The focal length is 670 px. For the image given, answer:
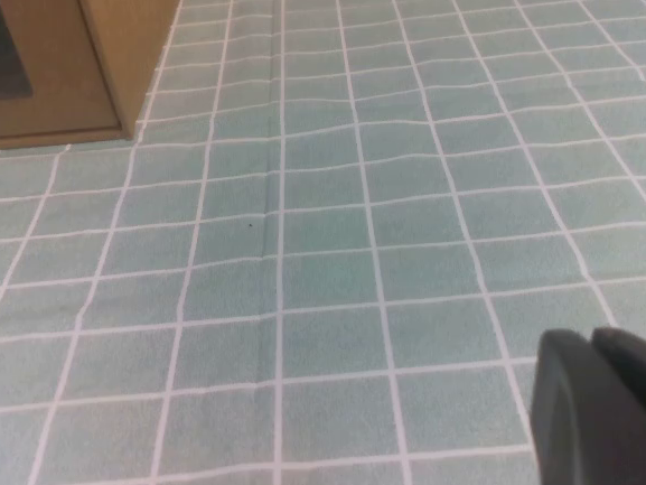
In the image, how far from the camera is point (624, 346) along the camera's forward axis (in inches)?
4.11

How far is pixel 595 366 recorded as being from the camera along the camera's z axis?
0.318ft

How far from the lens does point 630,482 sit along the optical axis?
68mm

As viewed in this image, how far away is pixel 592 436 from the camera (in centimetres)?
7.9

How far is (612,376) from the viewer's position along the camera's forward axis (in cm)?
9.4
